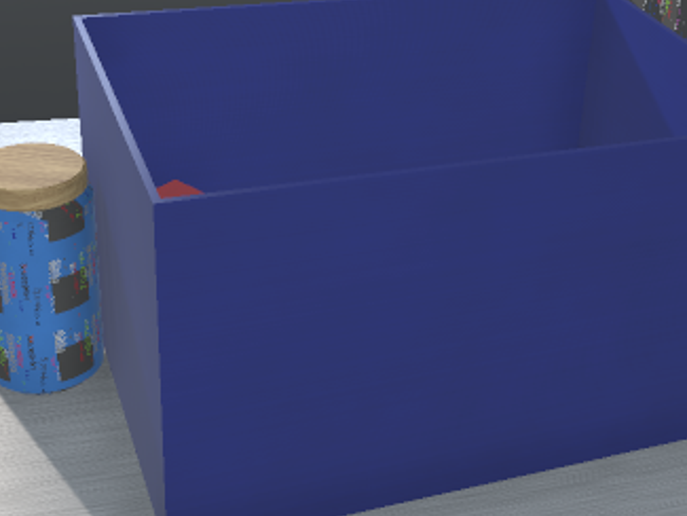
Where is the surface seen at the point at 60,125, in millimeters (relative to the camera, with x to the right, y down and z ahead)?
(-256, -120, 1217)

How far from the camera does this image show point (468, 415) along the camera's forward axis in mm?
767

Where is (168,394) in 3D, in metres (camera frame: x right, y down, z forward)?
(-0.090, 0.070, 0.691)

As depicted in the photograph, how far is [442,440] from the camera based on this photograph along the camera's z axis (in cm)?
77.0

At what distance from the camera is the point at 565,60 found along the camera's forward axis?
38.27 inches

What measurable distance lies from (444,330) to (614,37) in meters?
0.321

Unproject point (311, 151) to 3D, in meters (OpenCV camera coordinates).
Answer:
(-0.023, -0.076, 0.943)

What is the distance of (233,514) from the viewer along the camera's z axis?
74.6cm

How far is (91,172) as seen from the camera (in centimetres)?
85.4

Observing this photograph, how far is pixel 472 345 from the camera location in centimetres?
74.2

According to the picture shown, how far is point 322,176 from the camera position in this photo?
3.138 ft

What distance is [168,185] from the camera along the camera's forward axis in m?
0.894

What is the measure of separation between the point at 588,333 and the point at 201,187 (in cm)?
30.8

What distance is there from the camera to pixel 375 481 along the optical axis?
0.769 meters
